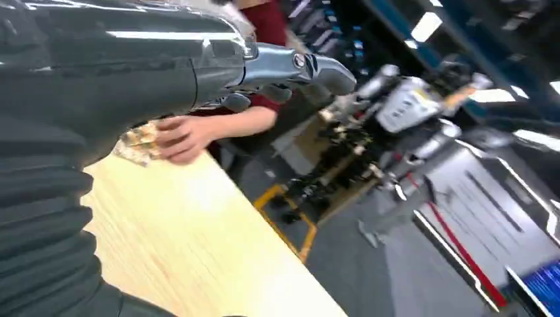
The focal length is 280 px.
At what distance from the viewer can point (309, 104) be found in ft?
3.058

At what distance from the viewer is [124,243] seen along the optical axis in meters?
0.362

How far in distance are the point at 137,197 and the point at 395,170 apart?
1934 mm

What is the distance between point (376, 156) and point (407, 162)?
235mm

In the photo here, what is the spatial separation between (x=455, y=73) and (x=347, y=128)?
0.830 m

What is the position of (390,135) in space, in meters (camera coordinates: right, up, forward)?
(0.759, 0.175, 2.023)

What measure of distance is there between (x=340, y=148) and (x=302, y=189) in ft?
2.284

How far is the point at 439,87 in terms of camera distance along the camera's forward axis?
1.929 metres

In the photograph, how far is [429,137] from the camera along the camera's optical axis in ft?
6.093

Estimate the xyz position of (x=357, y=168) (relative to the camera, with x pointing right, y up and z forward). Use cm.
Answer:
(57.9, -6.3, 224.9)

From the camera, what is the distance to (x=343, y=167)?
7.716 feet

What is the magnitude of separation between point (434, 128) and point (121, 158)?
6.200ft

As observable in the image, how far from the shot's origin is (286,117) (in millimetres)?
947

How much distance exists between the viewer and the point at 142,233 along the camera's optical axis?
392mm

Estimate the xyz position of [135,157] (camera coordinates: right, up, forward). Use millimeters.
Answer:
(-248, 4, 468)

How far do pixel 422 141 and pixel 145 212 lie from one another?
185.4cm

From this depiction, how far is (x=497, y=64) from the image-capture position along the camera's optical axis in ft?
11.369

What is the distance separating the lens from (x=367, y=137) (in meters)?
2.138
